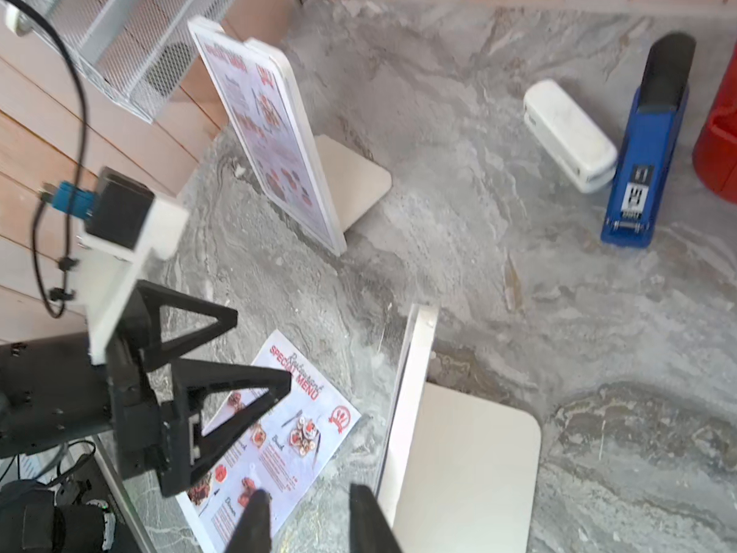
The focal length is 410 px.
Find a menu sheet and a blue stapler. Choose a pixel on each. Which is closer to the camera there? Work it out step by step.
Menu sheet: pixel (278, 457), depth ≈ 42.1 cm
Blue stapler: pixel (660, 99), depth ≈ 31.1 cm
Depths: 31.1 < 42.1
Closer to the camera: blue stapler
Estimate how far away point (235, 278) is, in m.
0.545
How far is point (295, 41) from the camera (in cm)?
67.5
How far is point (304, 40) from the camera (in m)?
0.664
